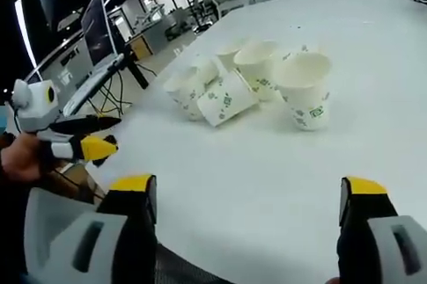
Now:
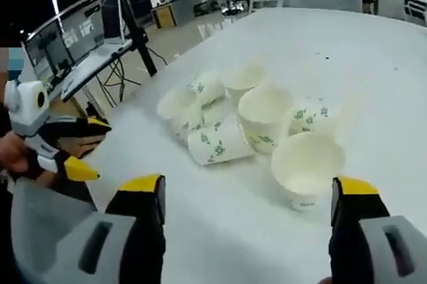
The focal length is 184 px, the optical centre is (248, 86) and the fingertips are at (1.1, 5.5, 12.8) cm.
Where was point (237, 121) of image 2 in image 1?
[236, 73]
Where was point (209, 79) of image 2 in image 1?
[203, 62]
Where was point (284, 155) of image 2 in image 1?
[287, 72]
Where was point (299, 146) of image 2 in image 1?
[298, 61]
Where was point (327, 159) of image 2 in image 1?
[321, 67]
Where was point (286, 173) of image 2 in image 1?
[291, 87]
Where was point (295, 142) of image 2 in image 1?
[293, 58]
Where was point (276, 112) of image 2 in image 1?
[267, 55]
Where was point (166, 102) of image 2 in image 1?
[170, 82]
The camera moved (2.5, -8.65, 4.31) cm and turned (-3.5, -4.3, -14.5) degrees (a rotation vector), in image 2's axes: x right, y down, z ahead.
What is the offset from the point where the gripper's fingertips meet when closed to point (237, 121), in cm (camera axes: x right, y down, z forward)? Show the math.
In image 1: (236, 73)
Lens distortion: small
With the camera's turn undone = (236, 73) rotated by (3.5, 4.3, 14.5) degrees = (255, 61)
Disparity in y = 61 - 121 = -60 px
Pixels from centre = 61 - 86 = -25 px
Depth = (focal length * move down - pixels from centre * move ahead) / disparity = (184 * (-8.65) - (-25) * 4.31) / (-60) = (-1591.6 - (-107.75)) / (-60) = -1483.85 / (-60) = 24.7 cm
Right of the camera = (x - centre x) * depth / focal length = (237 - 248) * 24.7 / 184 = -1.5 cm
Down from the camera = (y - centre y) * depth / focal length = (121 - 86) * 24.7 / 184 = 4.7 cm
Offset = (right, down, depth) - fingertips = (-1.5, 4.7, 24.7) - (1.1, 5.5, 12.8) = (-2.6, -0.8, 11.9) cm
Between the fingers? no
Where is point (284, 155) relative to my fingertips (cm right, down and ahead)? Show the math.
In image 1: (287, 72)
Lens distortion: small
With the camera's turn undone = (287, 72) rotated by (3.5, 4.3, 14.5) degrees = (306, 73)
Disparity in y = 73 - 155 = -82 px
Pixels from centre = 73 - 86 = -13 px
Depth = (focal length * move down - pixels from centre * move ahead) / disparity = (184 * (-8.65) - (-13) * 4.31) / (-82) = (-1591.6 - (-56.03)) / (-82) = -1535.57 / (-82) = 18.7 cm
Right of the camera: about 3.9 cm
Down from the camera: about 7.4 cm
Offset = (right, down, depth) - fingertips = (3.9, 7.4, 18.7) - (1.1, 5.5, 12.8) = (2.8, 1.9, 5.9) cm
Between the fingers? no
